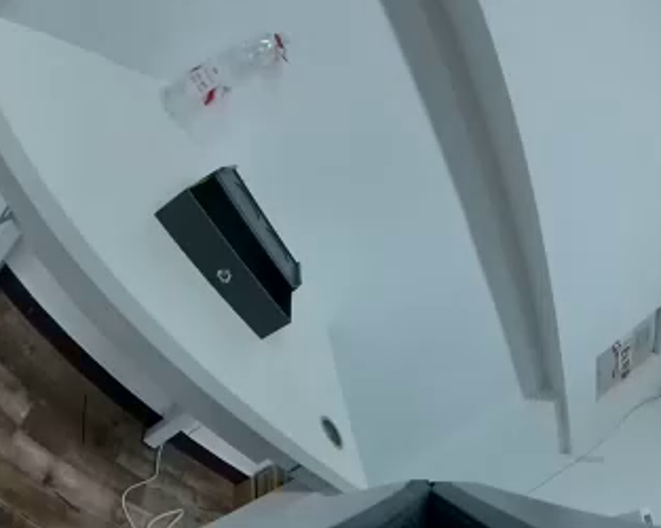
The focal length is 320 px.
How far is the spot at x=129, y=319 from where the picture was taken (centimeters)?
30 cm
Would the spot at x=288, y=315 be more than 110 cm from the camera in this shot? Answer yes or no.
No
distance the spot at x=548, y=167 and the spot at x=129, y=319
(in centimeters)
97 cm
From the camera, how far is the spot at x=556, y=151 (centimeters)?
75 cm
